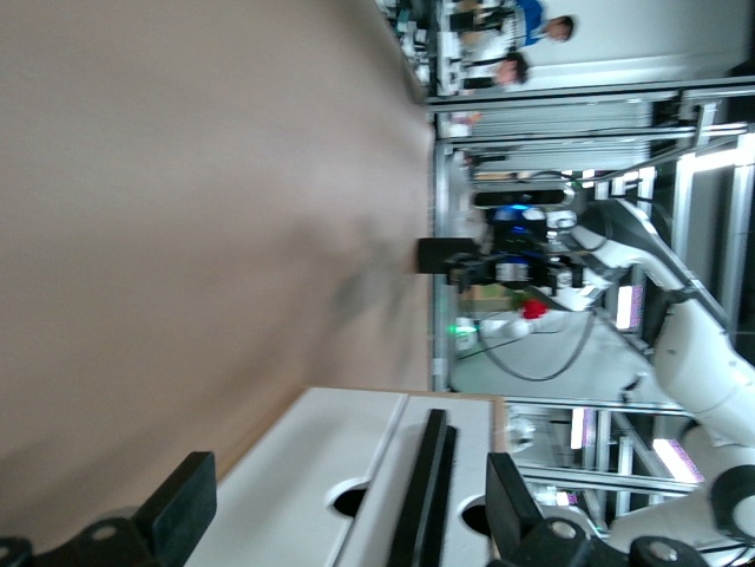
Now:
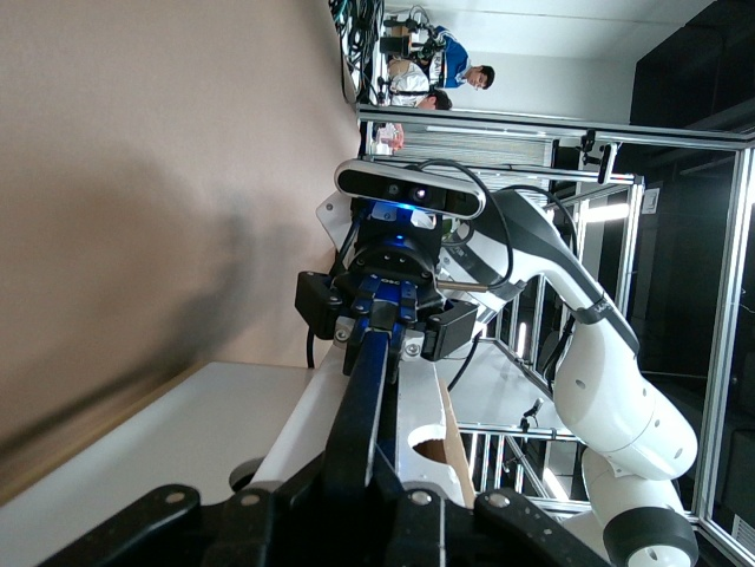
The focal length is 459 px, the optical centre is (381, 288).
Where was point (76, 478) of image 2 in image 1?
[226, 497]
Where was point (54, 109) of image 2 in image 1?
[186, 241]
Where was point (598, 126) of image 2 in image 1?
[691, 85]
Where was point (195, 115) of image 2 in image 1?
[278, 192]
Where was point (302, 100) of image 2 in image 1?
[369, 127]
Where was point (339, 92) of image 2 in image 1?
[404, 96]
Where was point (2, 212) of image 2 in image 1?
[165, 325]
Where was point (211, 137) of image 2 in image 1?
[293, 203]
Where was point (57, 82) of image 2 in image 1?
[185, 222]
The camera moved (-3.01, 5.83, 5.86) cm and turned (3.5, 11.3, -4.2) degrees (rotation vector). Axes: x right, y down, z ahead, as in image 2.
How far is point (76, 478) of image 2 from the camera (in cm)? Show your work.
In image 1: (226, 497)
Lens distortion: small
With the camera's turn undone = (226, 497) rotated by (-3.5, -11.3, 4.2) degrees = (91, 538)
Disparity in y = 538 − 478 = 60 px
Pixels from centre = 538 − 288 = 250 px
Depth = (focal length × move down − pixels from centre × move ahead) / disparity = (459 × 5.83 − 250 × 5.86) / 60 = (2675.97 − 1465) / 60 = 1210.97 / 60 = 20.2 cm
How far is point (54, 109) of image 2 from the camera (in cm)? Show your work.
In image 1: (186, 241)
Lens distortion: small
With the camera's turn undone = (186, 241) rotated by (-3.5, -11.3, 4.2) degrees = (73, 246)
Disparity in y = 246 − 109 = 137 px
Pixels from centre = 246 − 288 = -42 px
Depth = (focal length × move down − pixels from centre × move ahead) / disparity = (459 × 5.83 − (-42) × 5.86) / 137 = (2675.97 − (-246.12)) / 137 = 2922.09 / 137 = 21.3 cm
